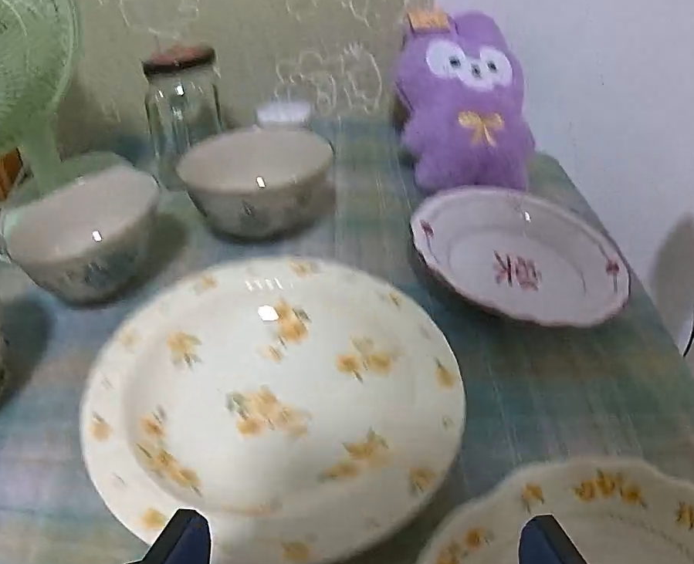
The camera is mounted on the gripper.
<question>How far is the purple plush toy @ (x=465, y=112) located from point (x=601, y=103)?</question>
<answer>26 centimeters</answer>
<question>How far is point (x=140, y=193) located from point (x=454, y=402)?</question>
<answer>28 centimeters</answer>
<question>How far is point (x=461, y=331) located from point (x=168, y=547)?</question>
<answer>26 centimeters</answer>
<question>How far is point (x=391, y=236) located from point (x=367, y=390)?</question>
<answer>18 centimeters</answer>
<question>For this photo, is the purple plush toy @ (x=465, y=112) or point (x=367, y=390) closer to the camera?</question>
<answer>point (x=367, y=390)</answer>
